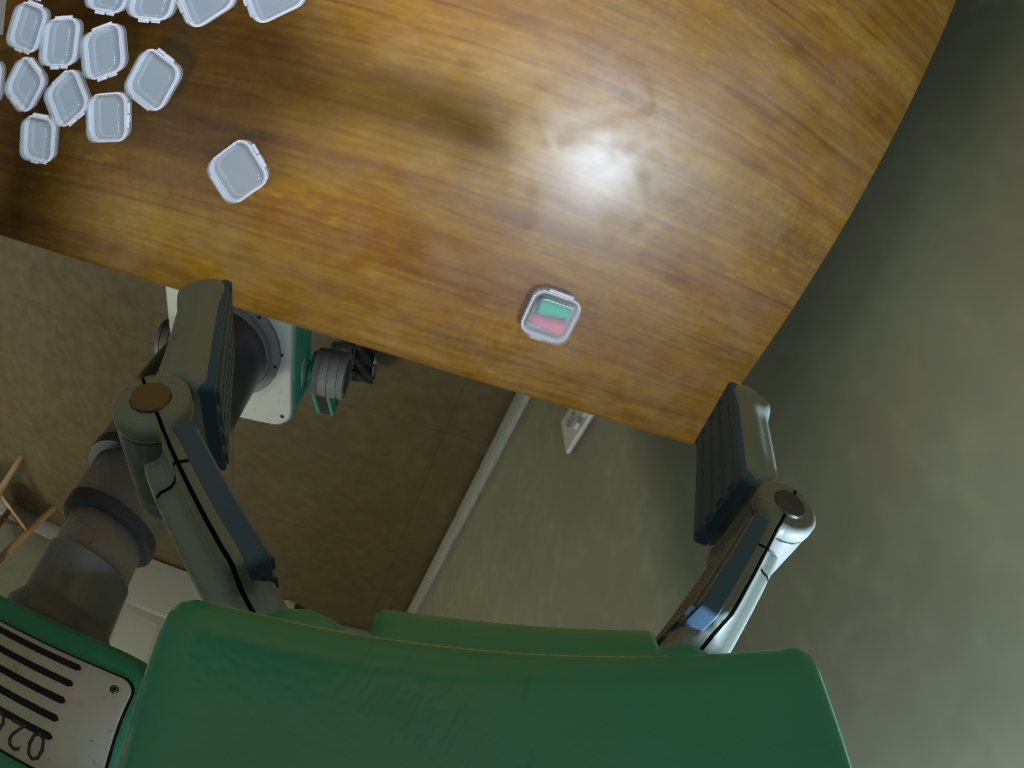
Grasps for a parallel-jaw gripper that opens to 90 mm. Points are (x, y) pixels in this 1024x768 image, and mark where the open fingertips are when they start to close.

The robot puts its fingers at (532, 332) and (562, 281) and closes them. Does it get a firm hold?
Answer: Yes

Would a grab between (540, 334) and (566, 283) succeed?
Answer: Yes

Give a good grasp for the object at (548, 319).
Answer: [[520, 296], [579, 321]]

